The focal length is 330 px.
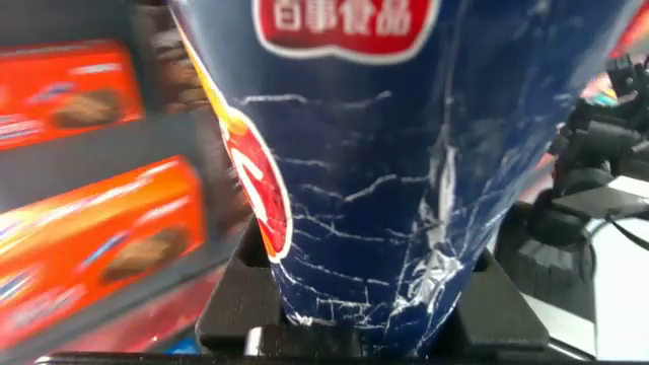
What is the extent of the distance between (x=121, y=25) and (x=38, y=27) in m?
0.078

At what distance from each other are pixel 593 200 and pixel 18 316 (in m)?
0.591

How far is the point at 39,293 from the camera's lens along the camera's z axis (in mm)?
243

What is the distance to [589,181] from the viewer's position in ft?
1.379

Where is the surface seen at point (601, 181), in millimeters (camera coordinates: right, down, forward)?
(344, -5, 415)

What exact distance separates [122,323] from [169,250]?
0.234ft

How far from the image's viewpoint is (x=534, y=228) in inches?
19.29

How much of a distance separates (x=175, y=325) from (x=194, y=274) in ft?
0.171

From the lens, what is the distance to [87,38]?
1.256ft

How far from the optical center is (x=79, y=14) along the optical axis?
1.197ft

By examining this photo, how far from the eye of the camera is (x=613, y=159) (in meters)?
0.415

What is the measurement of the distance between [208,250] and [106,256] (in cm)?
9.8

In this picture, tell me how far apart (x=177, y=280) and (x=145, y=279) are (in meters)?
0.029

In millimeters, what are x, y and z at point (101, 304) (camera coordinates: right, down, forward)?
(-198, 105, 291)

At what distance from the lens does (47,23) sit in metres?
0.353

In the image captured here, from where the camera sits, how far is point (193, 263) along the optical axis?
33.6 centimetres

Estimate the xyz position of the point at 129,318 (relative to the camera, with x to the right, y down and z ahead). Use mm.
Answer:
(-174, 117, 291)

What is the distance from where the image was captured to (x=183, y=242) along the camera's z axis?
1.045ft
